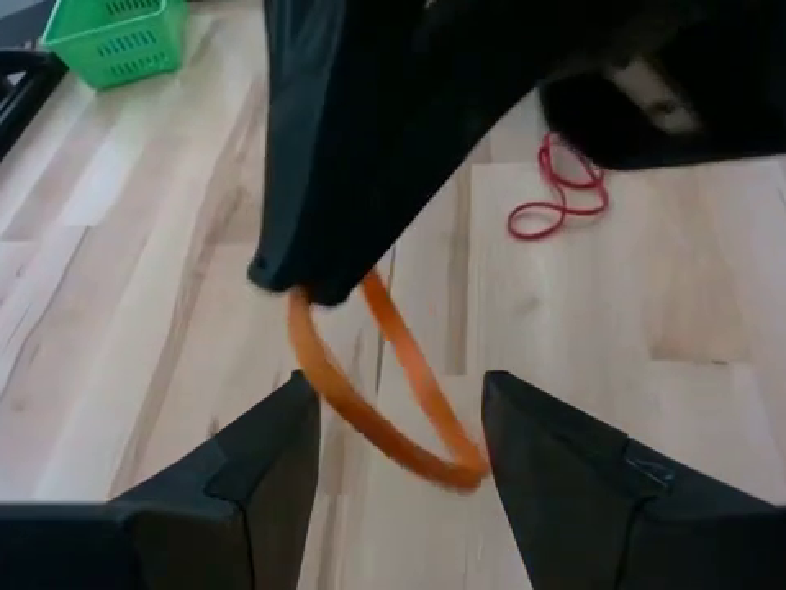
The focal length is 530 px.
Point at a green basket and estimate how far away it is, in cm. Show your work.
Location: (115, 38)
Edges: (43, 44), (182, 44)
Apparent size = 182 - 43 = 139 px
Physical size: about 11.4 cm
Depth = focal length * physical size / apparent size = 530 * 11.4 / 139 = 43.5 cm
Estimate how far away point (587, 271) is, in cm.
28.9
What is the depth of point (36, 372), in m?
0.320
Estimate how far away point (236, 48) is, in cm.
49.4
